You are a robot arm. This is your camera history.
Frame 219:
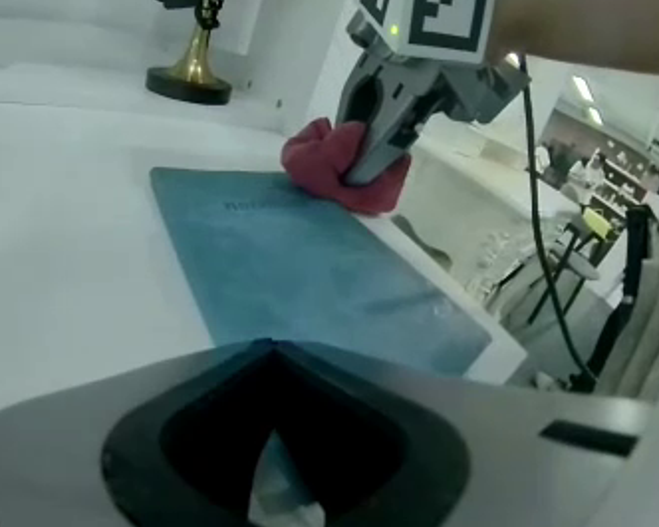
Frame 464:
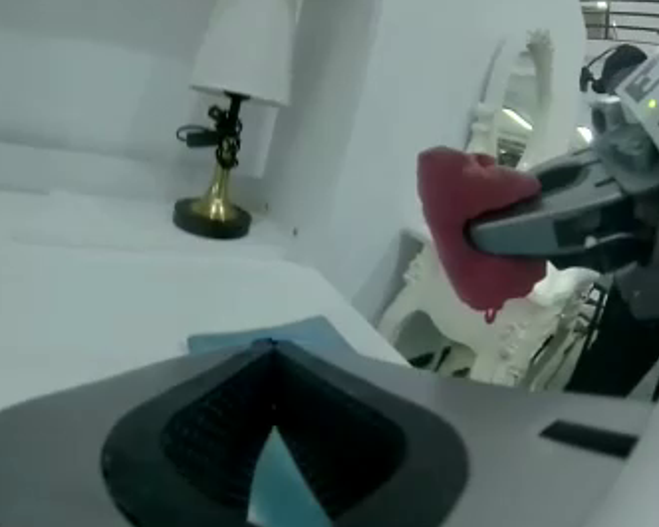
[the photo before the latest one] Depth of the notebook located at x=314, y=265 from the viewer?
7.5 in
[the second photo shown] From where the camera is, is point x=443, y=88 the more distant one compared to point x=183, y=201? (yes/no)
Yes
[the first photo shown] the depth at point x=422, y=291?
8.5 in
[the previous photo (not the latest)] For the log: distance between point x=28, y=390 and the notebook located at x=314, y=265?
6.2 in
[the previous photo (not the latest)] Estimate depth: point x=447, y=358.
7.1 in
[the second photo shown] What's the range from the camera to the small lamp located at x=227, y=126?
15.6 in
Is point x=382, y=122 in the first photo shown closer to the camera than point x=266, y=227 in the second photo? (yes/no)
Yes
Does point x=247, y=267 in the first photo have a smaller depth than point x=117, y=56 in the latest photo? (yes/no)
Yes
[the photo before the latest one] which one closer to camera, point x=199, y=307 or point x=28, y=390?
Point x=28, y=390
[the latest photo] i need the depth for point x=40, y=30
9.9 in
